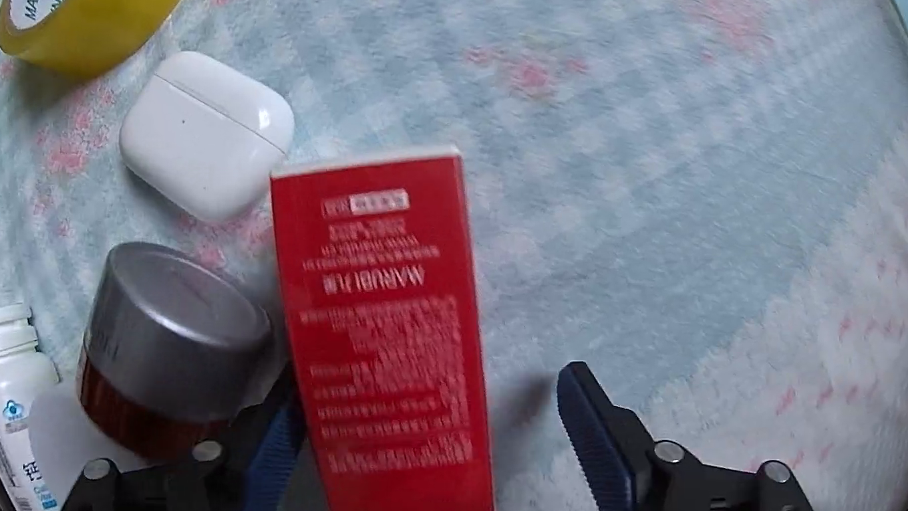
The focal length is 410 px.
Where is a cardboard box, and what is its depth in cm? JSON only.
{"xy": [375, 269], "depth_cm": 7.7}
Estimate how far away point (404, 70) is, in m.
0.11
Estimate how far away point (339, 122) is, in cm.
10.7
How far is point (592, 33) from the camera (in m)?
0.11
